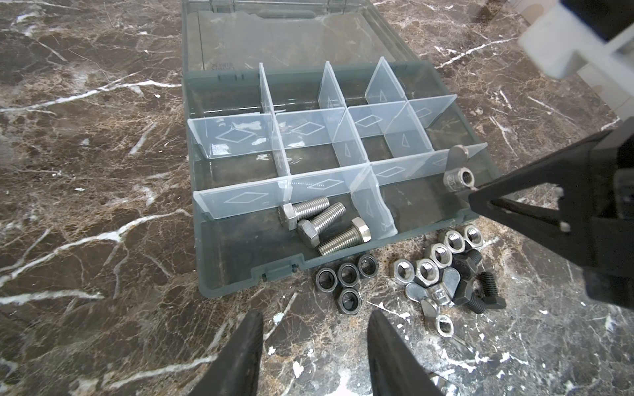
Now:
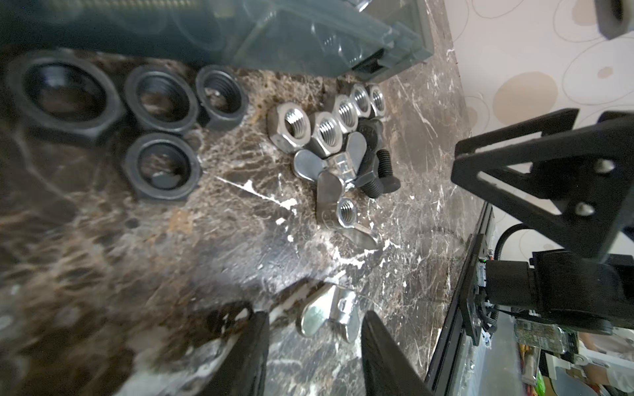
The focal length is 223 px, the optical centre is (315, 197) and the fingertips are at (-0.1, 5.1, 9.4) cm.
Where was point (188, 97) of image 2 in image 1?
[355, 271]
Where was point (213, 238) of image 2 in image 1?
[366, 331]
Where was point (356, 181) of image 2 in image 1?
[455, 302]
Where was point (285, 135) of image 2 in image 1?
[398, 278]
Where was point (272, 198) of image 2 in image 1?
[394, 312]
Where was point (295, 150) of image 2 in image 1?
[406, 284]
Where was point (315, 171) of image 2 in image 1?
[419, 296]
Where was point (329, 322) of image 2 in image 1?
out of view
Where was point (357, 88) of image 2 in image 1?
[451, 232]
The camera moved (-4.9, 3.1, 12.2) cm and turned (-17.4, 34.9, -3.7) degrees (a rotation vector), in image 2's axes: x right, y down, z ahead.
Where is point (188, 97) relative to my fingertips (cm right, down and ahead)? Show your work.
Match in image 1: (355, 271)
Lens distortion: small, but non-square pixels can throw off triangulation
Depth by eye ≈ 7.7 cm
Right of the camera ≈ -4.4 cm
Down from the camera ≈ -3.2 cm
From the fingertips = (right, down, depth) - fingertips = (-4.4, -3.2, 7.7) - (-0.1, 5.1, 9.4) = (-4.3, -8.3, -1.7) cm
Between the fingers? no
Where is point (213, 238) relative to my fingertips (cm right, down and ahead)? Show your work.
Match in image 1: (366, 331)
Lens distortion: small, but non-square pixels can throw off triangulation
Depth by eye ≈ 8.9 cm
Right of the camera = (x - centre x) · depth / focal length = (213 - 315) · 8.9 / 223 = -4.1 cm
Down from the camera = (y - centre y) · depth / focal length = (238 - 197) · 8.9 / 223 = 1.6 cm
From the fingertips = (right, down, depth) - fingertips = (-4.1, 1.6, 8.9) - (-0.1, 5.1, 9.4) = (-4.0, -3.5, -0.5) cm
Between the fingers? no
